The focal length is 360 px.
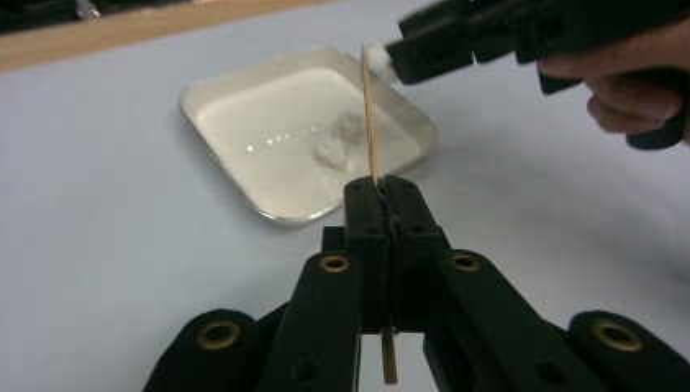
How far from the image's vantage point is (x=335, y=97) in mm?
303

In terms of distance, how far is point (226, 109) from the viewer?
0.279 m

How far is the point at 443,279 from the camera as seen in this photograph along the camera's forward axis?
6.9 cm

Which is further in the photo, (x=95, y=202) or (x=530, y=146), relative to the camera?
(x=530, y=146)

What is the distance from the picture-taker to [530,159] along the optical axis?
286mm

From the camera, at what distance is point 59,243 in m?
0.199

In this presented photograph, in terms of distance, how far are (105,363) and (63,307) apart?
0.040m

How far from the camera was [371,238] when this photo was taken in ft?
0.250

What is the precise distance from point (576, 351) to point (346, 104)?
10.48 inches

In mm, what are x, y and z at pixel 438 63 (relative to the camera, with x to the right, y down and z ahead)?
(47, -66, 177)

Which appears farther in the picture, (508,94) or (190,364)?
(508,94)

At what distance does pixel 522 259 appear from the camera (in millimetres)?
227

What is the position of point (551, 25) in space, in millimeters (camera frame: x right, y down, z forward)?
(79, -65, 135)

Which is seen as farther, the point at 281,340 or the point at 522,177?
the point at 522,177

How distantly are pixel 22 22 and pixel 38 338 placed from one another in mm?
1767

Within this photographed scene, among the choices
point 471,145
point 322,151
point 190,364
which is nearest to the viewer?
point 190,364

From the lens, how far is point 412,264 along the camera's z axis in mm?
77

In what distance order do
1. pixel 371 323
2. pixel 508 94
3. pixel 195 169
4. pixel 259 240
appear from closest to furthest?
pixel 371 323 → pixel 259 240 → pixel 195 169 → pixel 508 94

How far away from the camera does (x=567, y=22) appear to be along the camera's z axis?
131 millimetres

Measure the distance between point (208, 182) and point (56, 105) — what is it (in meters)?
0.141

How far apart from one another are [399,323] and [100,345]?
0.536 ft

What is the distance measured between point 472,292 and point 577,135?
31.7 centimetres

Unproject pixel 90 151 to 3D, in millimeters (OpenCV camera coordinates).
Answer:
(-174, -30, 241)
